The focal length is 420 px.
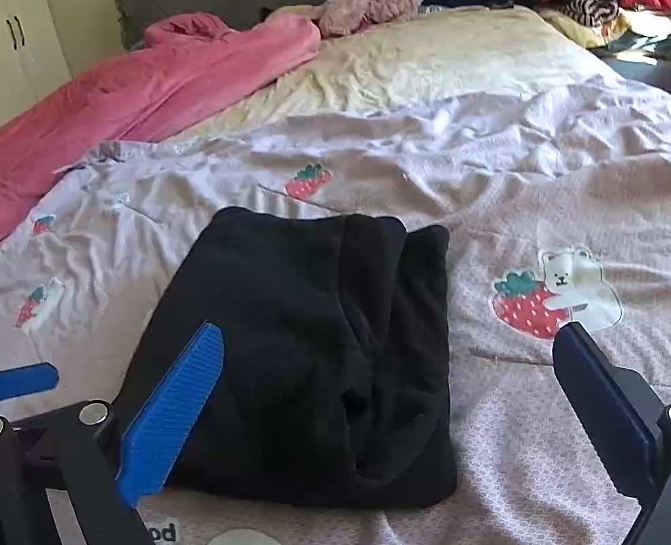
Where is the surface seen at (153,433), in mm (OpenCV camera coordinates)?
(-39, 35, 79)

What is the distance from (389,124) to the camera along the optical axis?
0.53 metres

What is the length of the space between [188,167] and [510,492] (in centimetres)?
58.5

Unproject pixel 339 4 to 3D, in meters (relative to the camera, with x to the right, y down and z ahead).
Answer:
(-0.009, -1.021, 1.369)

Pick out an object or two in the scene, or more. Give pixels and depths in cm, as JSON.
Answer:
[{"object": "pink blanket", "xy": [105, 124], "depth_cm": 83.4}]

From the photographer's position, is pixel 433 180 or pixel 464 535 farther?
pixel 433 180

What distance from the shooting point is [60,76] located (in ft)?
7.42

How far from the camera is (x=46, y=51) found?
2.08m

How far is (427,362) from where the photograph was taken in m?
0.23

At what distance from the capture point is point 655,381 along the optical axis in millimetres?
187

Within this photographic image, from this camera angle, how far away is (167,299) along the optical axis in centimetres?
28.8

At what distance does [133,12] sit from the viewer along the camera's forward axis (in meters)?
1.82

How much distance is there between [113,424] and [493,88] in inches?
28.93

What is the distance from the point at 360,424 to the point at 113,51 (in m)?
2.89

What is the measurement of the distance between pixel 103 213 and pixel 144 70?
613 millimetres

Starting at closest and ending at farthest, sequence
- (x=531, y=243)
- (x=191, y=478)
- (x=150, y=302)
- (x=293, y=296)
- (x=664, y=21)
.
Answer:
(x=191, y=478)
(x=293, y=296)
(x=531, y=243)
(x=150, y=302)
(x=664, y=21)

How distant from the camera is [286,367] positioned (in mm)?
222

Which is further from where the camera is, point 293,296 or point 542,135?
point 542,135
